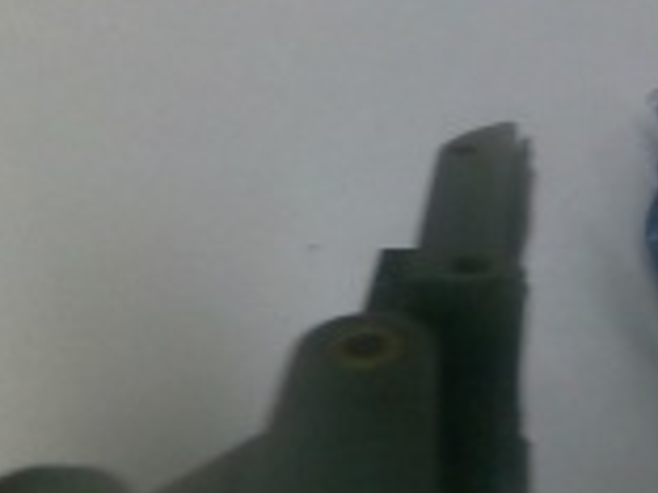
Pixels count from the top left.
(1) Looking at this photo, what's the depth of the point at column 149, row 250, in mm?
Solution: 160 mm.
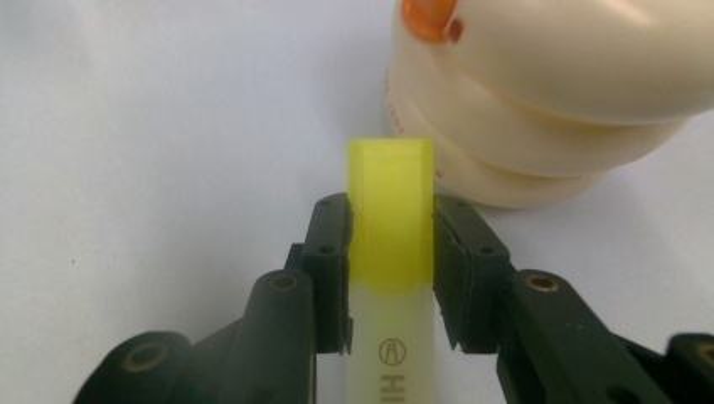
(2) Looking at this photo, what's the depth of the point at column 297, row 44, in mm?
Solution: 185 mm.
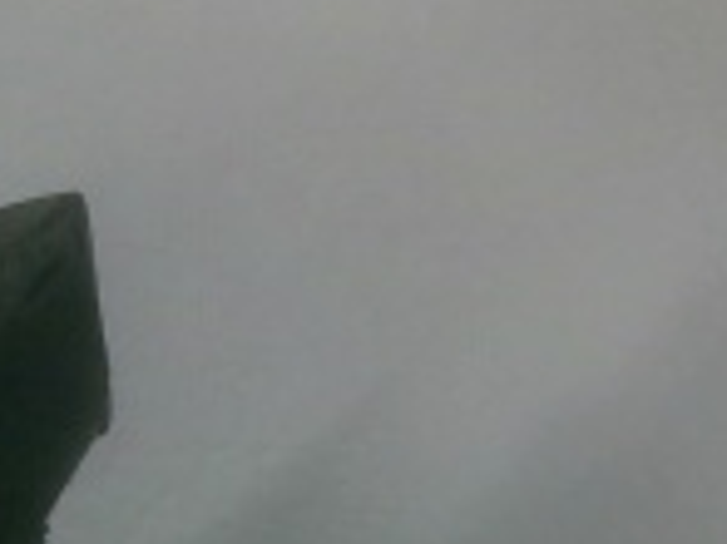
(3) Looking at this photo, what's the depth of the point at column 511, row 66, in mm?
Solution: 173 mm.
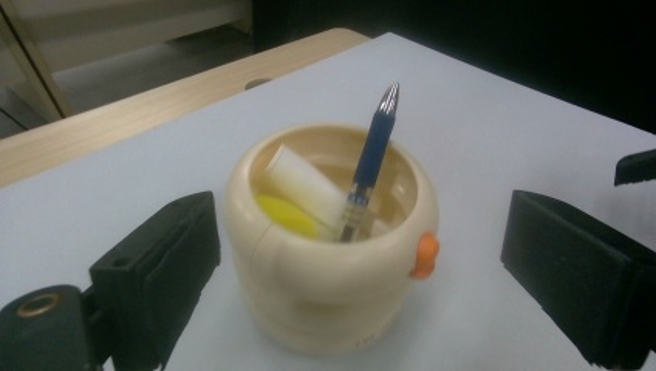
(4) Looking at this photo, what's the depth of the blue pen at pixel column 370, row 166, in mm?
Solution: 172 mm.
